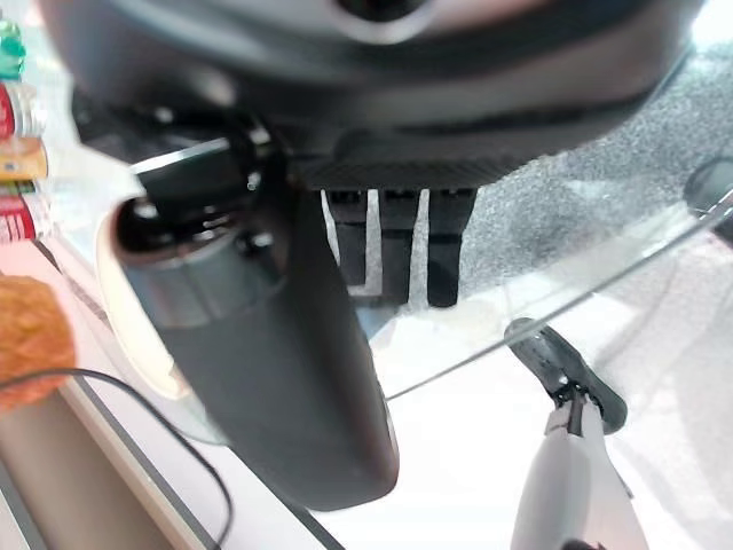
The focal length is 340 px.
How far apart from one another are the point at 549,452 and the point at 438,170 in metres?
0.34

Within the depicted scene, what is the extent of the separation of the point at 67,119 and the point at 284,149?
0.53 m

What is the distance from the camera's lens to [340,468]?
67 mm

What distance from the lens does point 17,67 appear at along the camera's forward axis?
37.4 centimetres

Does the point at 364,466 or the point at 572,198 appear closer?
the point at 364,466

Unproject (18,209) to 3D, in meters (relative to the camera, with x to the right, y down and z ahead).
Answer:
(-0.417, -0.091, 0.412)

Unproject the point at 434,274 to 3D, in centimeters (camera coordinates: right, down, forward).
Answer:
(3.1, -0.5, 15.4)

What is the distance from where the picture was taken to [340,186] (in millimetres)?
66

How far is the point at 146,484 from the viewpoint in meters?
0.96

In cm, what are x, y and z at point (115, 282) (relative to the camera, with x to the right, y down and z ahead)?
(-23.3, -0.3, 32.2)

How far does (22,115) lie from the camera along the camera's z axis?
14.84 inches

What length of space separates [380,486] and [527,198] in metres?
0.48

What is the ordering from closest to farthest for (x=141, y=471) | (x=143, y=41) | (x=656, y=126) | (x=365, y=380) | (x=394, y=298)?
(x=143, y=41), (x=365, y=380), (x=394, y=298), (x=656, y=126), (x=141, y=471)

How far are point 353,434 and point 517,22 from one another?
6.5cm

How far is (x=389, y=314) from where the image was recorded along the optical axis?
178 millimetres

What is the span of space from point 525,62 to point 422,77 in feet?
0.04

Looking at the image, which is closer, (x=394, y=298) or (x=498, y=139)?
(x=498, y=139)

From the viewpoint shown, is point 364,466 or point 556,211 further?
point 556,211

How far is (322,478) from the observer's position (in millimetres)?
68

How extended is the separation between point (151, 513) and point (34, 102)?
1101 millimetres

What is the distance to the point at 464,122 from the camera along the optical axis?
0.153 ft

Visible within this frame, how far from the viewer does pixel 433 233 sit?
139 millimetres

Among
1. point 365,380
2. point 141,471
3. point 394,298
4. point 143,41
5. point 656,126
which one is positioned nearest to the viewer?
point 143,41
